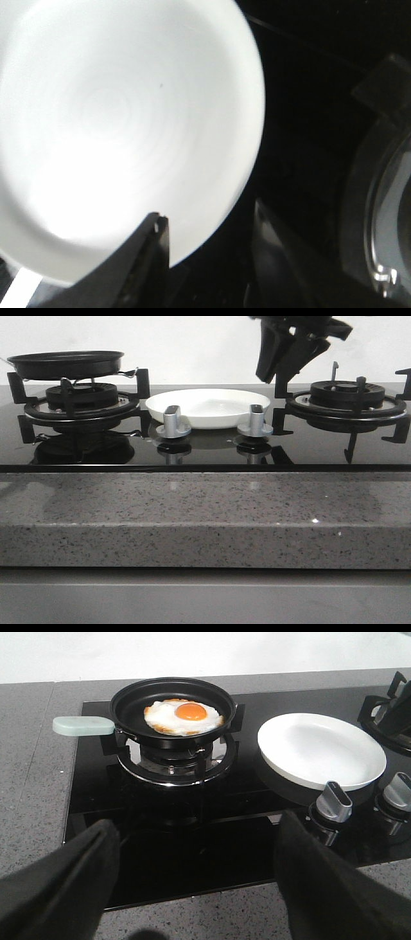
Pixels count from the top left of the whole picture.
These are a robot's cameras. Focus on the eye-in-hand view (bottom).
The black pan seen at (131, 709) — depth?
45.5 cm.
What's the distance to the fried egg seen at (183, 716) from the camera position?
43.2 cm.
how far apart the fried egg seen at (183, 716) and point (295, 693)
33.2 cm.
